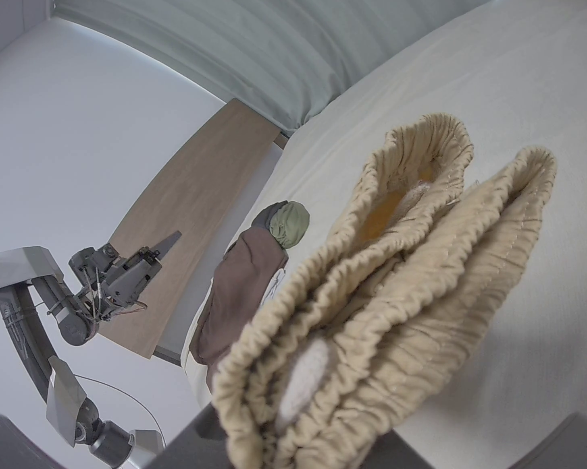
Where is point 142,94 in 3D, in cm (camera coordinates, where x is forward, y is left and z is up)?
(95.9, 89.9, 87.2)

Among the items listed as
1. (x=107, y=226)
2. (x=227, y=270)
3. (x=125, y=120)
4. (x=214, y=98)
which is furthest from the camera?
(x=214, y=98)

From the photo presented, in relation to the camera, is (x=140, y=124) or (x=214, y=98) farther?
(x=214, y=98)

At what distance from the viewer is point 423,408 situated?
0.390 ft

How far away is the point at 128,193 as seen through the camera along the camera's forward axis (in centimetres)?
82.4

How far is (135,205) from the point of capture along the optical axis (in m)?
0.794

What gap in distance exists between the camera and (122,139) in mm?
858

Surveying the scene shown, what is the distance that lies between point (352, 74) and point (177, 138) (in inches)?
39.74

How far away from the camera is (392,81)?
0.564 meters

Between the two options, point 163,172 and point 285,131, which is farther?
point 285,131

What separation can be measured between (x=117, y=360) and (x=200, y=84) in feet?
5.356

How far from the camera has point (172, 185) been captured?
0.906 metres

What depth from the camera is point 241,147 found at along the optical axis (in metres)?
1.170

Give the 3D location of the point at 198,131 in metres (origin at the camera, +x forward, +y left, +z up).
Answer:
(1.049, 0.520, 0.582)

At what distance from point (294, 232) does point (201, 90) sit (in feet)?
4.495

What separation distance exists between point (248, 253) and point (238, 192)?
2.142 feet

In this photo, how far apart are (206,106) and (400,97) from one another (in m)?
1.207

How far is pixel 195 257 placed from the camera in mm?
877

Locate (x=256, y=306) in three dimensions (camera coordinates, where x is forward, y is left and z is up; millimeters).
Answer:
(412, 76, -149)

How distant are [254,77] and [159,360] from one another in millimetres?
1573

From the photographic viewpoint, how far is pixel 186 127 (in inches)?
42.53

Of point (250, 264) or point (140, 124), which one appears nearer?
point (250, 264)

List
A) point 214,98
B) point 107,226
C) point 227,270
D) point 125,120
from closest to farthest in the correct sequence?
point 227,270
point 107,226
point 125,120
point 214,98
